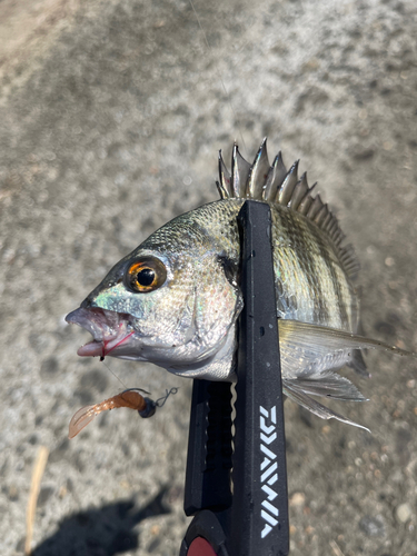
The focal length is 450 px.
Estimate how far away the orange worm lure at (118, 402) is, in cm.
27.4
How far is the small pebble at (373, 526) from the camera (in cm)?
37.6
